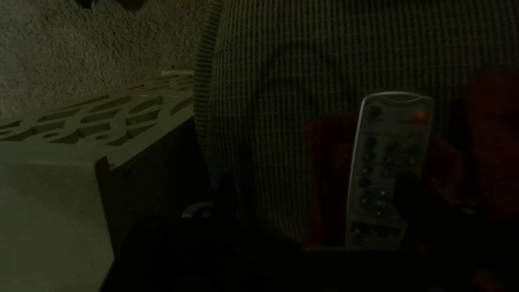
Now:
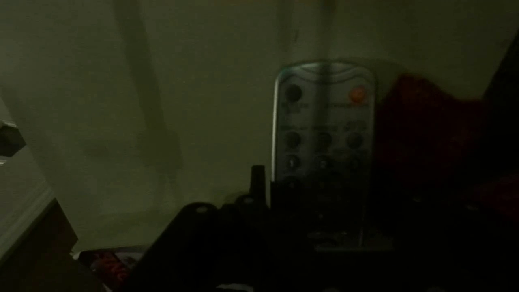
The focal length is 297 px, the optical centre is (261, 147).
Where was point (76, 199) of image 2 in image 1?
out of view
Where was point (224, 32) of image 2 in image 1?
out of view
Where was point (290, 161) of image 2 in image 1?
moved
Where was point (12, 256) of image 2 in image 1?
out of view
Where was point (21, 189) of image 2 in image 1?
out of view
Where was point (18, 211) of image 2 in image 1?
out of view
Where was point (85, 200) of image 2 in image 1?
out of view
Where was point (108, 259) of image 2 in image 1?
out of view
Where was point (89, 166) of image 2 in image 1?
out of view
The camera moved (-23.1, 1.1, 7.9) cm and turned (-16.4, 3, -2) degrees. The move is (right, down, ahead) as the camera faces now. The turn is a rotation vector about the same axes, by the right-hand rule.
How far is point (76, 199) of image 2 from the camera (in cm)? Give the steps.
Match in image 1: out of view, so can't triangulate
Depth ≈ 22.6 cm
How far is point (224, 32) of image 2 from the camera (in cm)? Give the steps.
Match in image 1: out of view, so can't triangulate
Depth ≈ 13.7 cm
